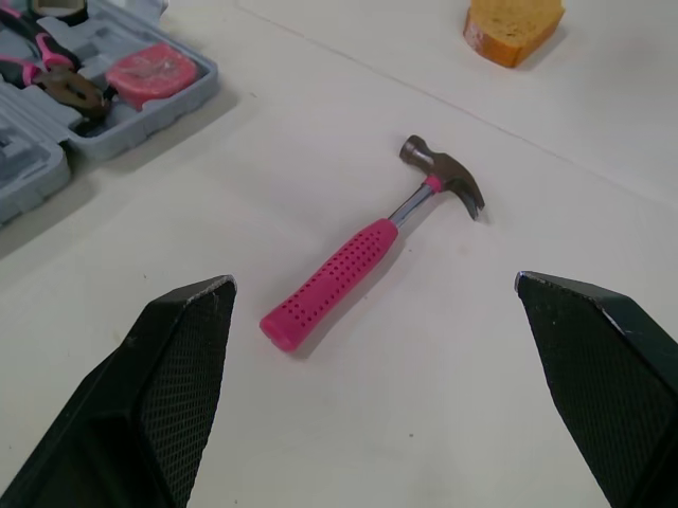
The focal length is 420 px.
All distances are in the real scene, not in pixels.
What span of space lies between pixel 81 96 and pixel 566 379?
1.114ft

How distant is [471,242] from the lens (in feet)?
0.882

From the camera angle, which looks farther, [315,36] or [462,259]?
[315,36]

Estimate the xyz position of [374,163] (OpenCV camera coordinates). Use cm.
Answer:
(2.5, -6.5, 30.1)

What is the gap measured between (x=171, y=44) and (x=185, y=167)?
0.123 meters

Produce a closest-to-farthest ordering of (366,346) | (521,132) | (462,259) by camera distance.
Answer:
(366,346), (462,259), (521,132)

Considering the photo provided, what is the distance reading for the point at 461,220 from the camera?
27.9 centimetres

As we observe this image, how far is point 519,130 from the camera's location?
34.5cm

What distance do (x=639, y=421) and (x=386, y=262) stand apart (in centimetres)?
19.3

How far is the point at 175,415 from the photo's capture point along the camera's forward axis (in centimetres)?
6.5

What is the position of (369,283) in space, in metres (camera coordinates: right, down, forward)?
(0.017, 0.017, 0.244)

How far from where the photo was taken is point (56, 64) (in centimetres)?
30.5

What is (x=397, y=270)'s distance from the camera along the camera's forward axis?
251 mm

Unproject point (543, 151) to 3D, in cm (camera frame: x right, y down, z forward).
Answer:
(16.4, -8.2, 33.2)

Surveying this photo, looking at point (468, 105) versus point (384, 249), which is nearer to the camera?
point (384, 249)

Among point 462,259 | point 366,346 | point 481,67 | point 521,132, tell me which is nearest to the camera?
point 366,346

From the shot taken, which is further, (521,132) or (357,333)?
(521,132)

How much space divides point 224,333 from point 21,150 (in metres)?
0.252

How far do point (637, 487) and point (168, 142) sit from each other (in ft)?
0.995

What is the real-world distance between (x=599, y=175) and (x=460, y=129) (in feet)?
0.374

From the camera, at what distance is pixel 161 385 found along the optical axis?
0.203ft

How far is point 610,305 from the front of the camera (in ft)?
0.235

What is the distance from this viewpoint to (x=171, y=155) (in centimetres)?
28.4
